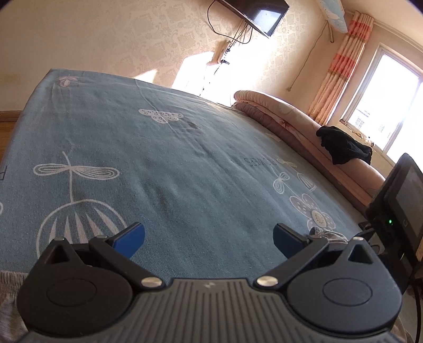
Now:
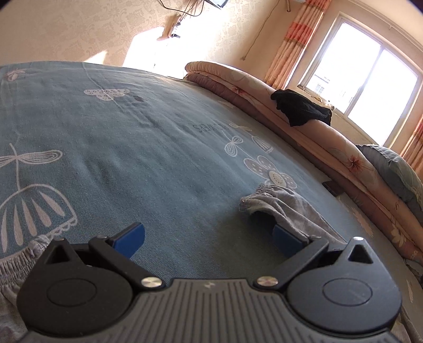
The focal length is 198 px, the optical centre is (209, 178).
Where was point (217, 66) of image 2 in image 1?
[266, 97]
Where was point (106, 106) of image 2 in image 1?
[161, 129]
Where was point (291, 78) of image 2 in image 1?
[334, 112]
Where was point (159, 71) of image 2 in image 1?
[207, 96]
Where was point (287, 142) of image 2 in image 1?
[328, 180]
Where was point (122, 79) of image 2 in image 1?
[175, 102]
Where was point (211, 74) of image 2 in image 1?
[259, 105]
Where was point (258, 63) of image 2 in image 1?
[303, 95]
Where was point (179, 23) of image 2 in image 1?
[228, 49]
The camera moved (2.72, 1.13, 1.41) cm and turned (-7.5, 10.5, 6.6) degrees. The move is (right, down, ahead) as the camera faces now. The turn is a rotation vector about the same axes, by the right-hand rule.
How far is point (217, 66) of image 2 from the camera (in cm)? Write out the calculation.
Same point in image 1: (266, 97)
Lens distortion: too large to triangulate
Estimated depth ≈ 96.7 cm
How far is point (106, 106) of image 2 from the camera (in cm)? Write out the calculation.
Same point in image 1: (161, 129)
Lens distortion: too large to triangulate
Estimated depth ≈ 36.3 cm
